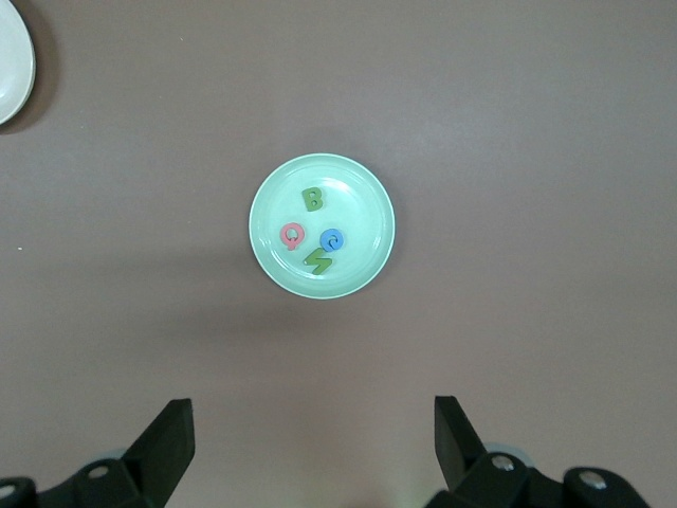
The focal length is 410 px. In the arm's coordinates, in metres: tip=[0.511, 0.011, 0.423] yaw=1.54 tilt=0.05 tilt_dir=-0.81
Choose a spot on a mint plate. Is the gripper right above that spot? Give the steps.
Mint plate: at (360, 191)
Going straight down, the gripper lands at: (341, 251)
Gap right in the picture ≈ 0.026 m
Gap up in the picture ≈ 0.085 m
Picture right, in the arm's axes = (cos(yaw), sin(yaw)) = (cos(1.54), sin(1.54)) = (0.031, 1.000)
Picture up, in the arm's axes = (-sin(yaw), cos(yaw)) = (-1.000, 0.031)
Move = gap right × picture right + gap up × picture up = 0.026 × (0.031, 1.000) + 0.085 × (-1.000, 0.031) = (-0.084, 0.029) m
Target = tip + move = (0.511, 0.011) + (-0.084, 0.029) = (0.427, 0.040) m
Length of the move = √((-0.084)² + 0.029²) = 0.089 m
Lined up (within 0.02 m)? 0.089 ≥ 0.02, so no
